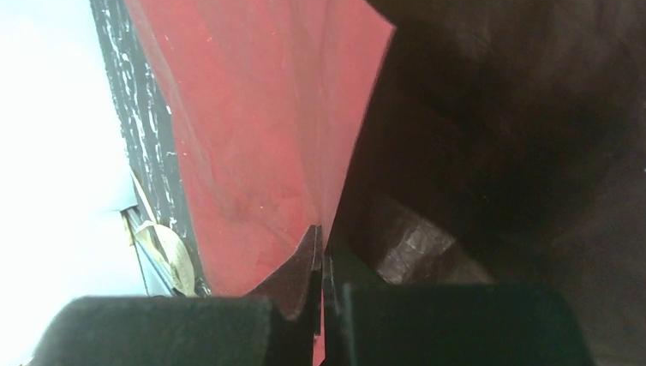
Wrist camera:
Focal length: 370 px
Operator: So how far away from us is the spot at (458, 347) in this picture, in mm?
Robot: 30mm
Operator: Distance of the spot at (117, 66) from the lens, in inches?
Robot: 17.9in
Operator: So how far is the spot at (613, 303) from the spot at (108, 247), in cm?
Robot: 85.2cm
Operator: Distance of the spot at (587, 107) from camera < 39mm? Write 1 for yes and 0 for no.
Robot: 0
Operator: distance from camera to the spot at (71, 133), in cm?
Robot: 60.9cm
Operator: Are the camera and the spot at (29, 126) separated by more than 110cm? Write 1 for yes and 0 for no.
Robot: 0
